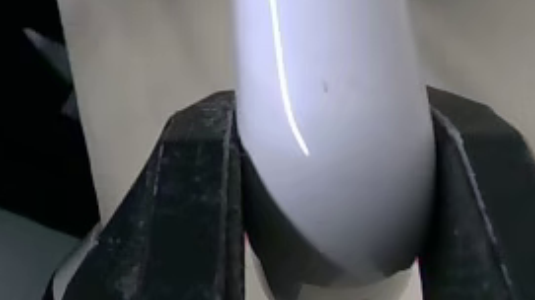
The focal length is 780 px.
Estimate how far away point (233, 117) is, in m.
0.08
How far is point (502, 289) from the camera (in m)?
0.06
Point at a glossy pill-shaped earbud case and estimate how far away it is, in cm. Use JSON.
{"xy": [328, 93], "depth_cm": 7.5}
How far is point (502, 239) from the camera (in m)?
0.06
